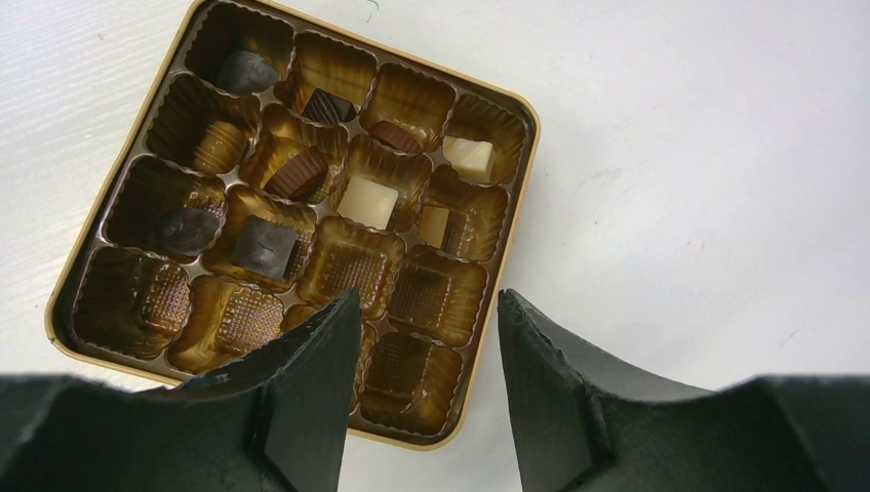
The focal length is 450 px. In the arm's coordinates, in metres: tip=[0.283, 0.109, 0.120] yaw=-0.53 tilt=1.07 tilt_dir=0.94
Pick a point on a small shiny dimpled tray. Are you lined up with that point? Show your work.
Small shiny dimpled tray: at (318, 176)
Where the gripper would land if lowered straight down: (394, 308)
Offset right in the image: about -0.043 m
Offset up in the image: about 0.068 m
Image right, in the arm's axes = (cos(yaw), sin(yaw)) = (cos(-0.53), sin(-0.53)) = (0.863, -0.506)
Image up, in the arm's axes = (-sin(yaw), cos(yaw)) = (0.506, 0.863)
Move = offset right * image right + offset up * image up = -0.043 * (0.863, -0.506) + 0.068 * (0.506, 0.863) = (-0.003, 0.080) m
Target = tip + move = (0.283, 0.109) + (-0.003, 0.080) = (0.280, 0.189) m
Length of the move = sqrt((-0.003)^2 + 0.080^2) = 0.080 m
Lined up (within 0.02 m)? 0.080 >= 0.02, so no
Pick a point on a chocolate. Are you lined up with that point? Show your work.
Chocolate: at (330, 110)
Where the gripper would land if lowered straight down: (394, 308)
Offset right in the image: about -0.038 m
Offset up in the image: about 0.106 m
Image right, in the arm's axes = (cos(yaw), sin(yaw)) = (cos(-0.53), sin(-0.53)) = (0.863, -0.506)
Image up, in the arm's axes = (-sin(yaw), cos(yaw)) = (0.506, 0.863)
Move = offset right * image right + offset up * image up = -0.038 * (0.863, -0.506) + 0.106 * (0.506, 0.863) = (0.021, 0.111) m
Target = tip + move = (0.283, 0.109) + (0.021, 0.111) = (0.304, 0.220) m
Length of the move = sqrt(0.021^2 + 0.111^2) = 0.113 m
Lined up (within 0.02 m)? 0.113 >= 0.02, so no
